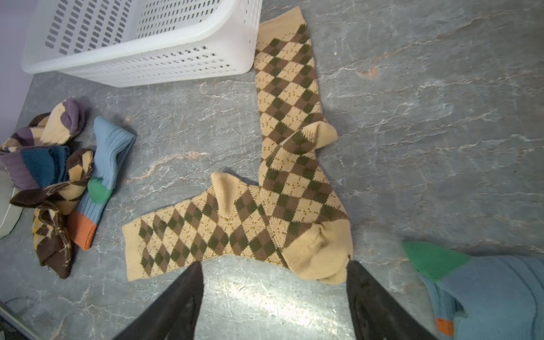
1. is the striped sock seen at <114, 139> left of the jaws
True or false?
true
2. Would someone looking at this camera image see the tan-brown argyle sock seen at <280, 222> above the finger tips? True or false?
true
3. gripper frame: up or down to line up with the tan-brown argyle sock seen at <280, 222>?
down
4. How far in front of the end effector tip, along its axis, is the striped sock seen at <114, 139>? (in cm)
21.8 centimetres
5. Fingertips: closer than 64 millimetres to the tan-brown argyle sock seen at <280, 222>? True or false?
false
